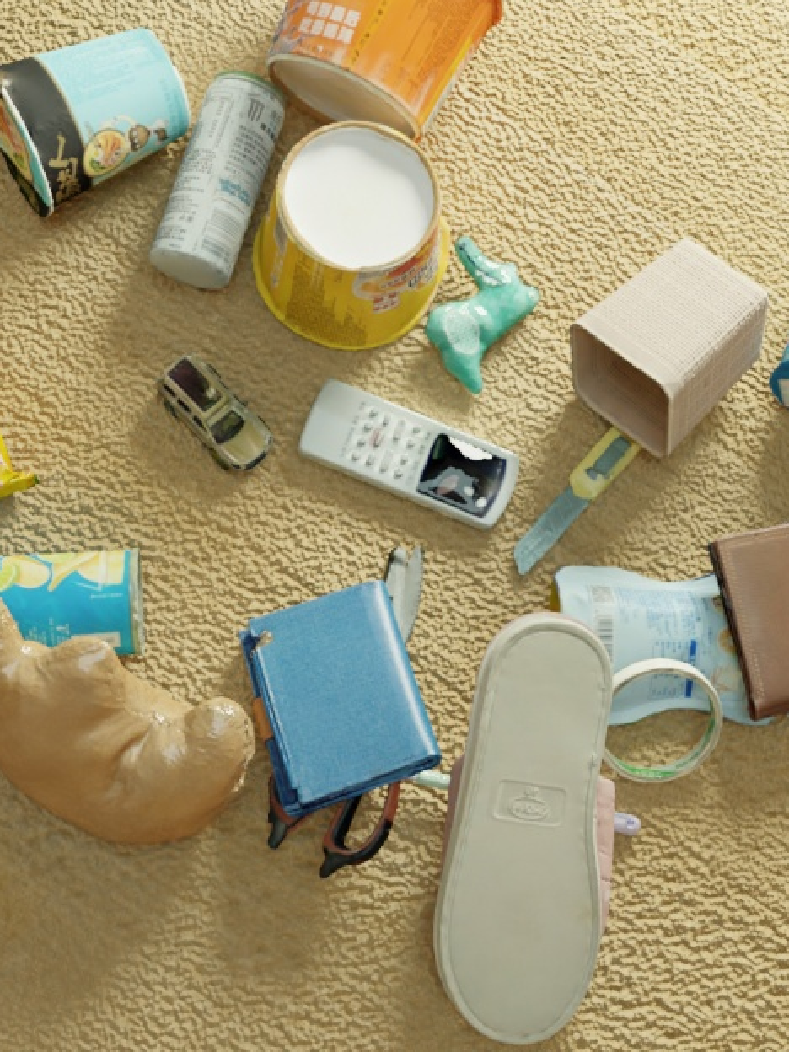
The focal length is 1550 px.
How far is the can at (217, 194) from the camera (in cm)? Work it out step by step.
Endpoints: (255, 75), (184, 283)
Real size ~ 15.4 cm
Size in pixels = sqrt((255 - 184)**2 + (283 - 75)**2) = 220 px
Distance from the camera = focal length * real size / size in pixels = 1550 * 15.4 / 220 = 108.5 cm
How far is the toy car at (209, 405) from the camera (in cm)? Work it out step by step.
Endpoints: (169, 366), (261, 461)
Real size ~ 9.0 cm
Size in pixels = sqrt((261 - 169)**2 + (461 - 366)**2) = 132 px
Distance from the camera = focal length * real size / size in pixels = 1550 * 9.0 / 132 = 105.7 cm
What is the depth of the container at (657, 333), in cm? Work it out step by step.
Endpoints: (734, 269), (599, 415)
Real size ~ 13.6 cm
Size in pixels = sqrt((734 - 599)**2 + (415 - 269)**2) = 199 px
Distance from the camera = focal length * real size / size in pixels = 1550 * 13.6 / 199 = 105.9 cm
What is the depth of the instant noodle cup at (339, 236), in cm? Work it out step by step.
Endpoints: (353, 120), (354, 351)
Real size ~ 15.7 cm
Size in pixels = sqrt((354 - 353)**2 + (351 - 120)**2) = 231 px
Distance from the camera = focal length * real size / size in pixels = 1550 * 15.7 / 231 = 105.3 cm
